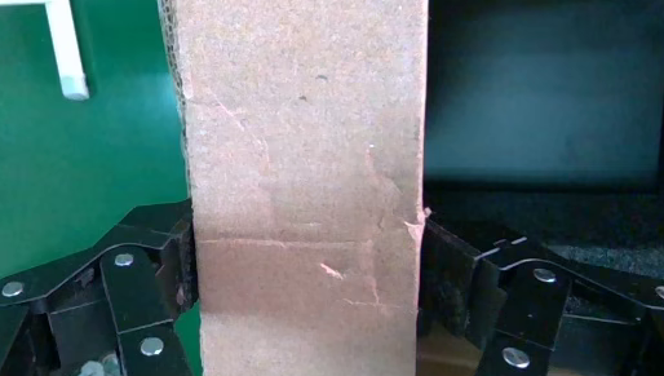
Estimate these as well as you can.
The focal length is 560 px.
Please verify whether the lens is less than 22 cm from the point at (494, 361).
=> Yes.
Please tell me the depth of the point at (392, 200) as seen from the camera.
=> I'd say 13.4 cm.
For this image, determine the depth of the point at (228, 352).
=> The depth is 14.5 cm.
